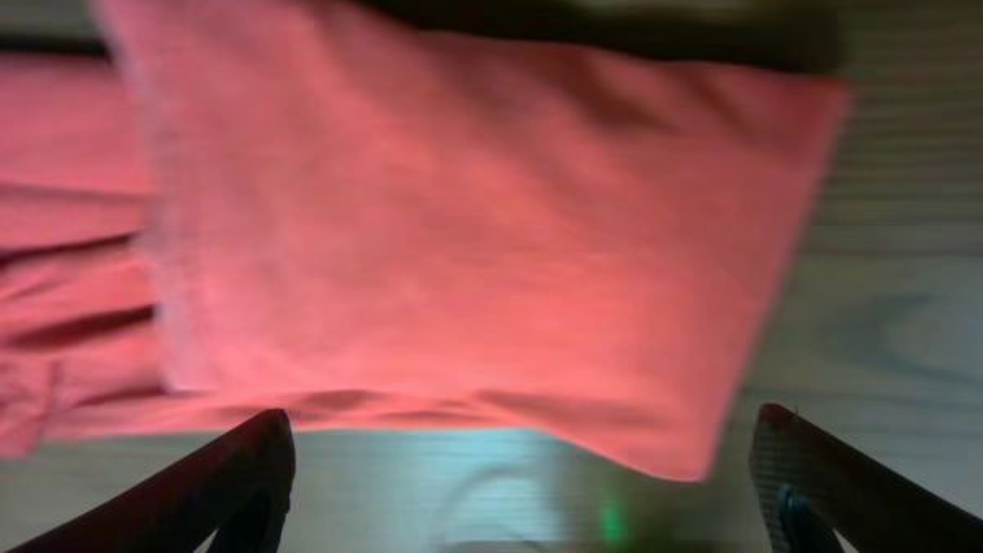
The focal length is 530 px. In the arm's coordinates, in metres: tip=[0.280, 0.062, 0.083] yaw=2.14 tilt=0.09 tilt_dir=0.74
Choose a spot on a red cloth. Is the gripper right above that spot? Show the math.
Red cloth: at (470, 231)
Where the gripper would land: (516, 265)
Offset right in the image ≈ -0.013 m
Offset up in the image ≈ 0.011 m
Image right, in the arm's axes = (cos(yaw), sin(yaw)) = (cos(2.14), sin(2.14)) = (-0.539, 0.842)
Image up, in the arm's axes = (-sin(yaw), cos(yaw)) = (-0.842, -0.539)
Move = offset right × image right + offset up × image up = -0.013 × (-0.539, 0.842) + 0.011 × (-0.842, -0.539) = (-0.002, -0.017) m
Goal = tip + move = (0.280, 0.062) + (-0.002, -0.017) = (0.278, 0.045) m
Length of the move = √((-0.002)² + (-0.017)²) = 0.017 m
Lined up (within 0.02 m)? 0.017 < 0.02, so yes
